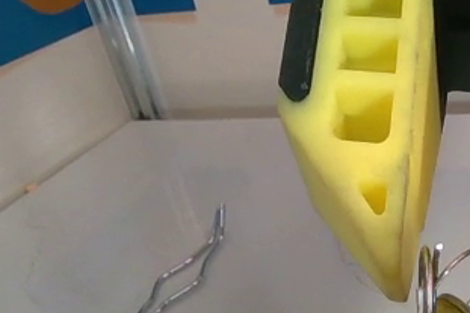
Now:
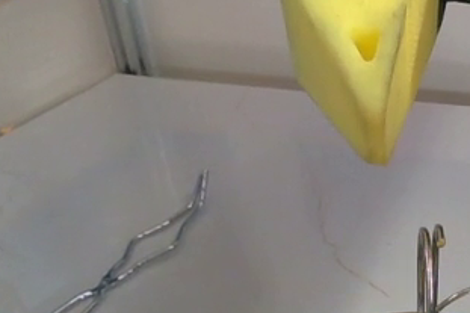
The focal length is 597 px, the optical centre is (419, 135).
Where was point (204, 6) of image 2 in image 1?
[208, 46]
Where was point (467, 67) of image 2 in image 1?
out of view
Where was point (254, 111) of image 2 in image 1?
[265, 142]
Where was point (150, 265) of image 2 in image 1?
[177, 302]
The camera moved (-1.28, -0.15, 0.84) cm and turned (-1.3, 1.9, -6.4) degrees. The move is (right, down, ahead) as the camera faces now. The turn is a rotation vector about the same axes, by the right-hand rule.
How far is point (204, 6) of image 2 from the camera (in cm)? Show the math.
Same point in image 1: (208, 46)
Lens distortion: small
Corrected for the turn = (208, 46) rotated by (1.3, -1.9, 6.4) degrees = (197, 6)
Shift in x = 197 - 204 = -7 px, too small to triangulate
Depth ≈ 80.2 cm
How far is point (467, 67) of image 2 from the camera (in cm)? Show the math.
Same point in image 1: out of view, so can't triangulate
Depth ≈ 74.0 cm
